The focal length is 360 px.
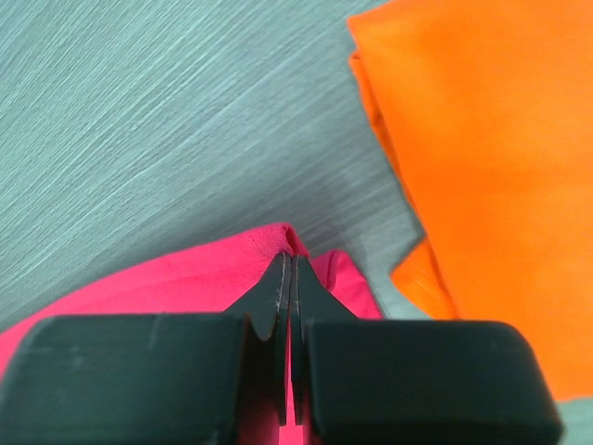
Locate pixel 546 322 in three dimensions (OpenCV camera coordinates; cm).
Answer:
(10.5, 4.2, 15.2)

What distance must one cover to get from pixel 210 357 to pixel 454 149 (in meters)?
0.156

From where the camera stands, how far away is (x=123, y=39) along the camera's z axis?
0.850ft

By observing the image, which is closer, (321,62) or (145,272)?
(321,62)

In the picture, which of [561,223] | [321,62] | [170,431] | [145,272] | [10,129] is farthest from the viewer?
[10,129]

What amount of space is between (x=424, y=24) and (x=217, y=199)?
0.160 meters

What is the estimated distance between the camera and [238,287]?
0.763 feet

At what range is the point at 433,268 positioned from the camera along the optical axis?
19.2cm

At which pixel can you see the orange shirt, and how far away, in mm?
[482,139], 157 mm

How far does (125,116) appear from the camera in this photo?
0.267 metres

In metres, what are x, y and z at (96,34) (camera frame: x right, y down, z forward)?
(-0.150, -0.140, 0.268)

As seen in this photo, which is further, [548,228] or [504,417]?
[548,228]

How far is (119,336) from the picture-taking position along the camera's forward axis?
0.034 metres

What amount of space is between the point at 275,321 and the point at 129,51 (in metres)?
0.257

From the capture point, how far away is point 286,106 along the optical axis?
222 mm

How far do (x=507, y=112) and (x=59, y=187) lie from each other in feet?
1.071

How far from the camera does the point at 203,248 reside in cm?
24.2

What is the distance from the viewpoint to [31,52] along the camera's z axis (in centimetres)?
29.5
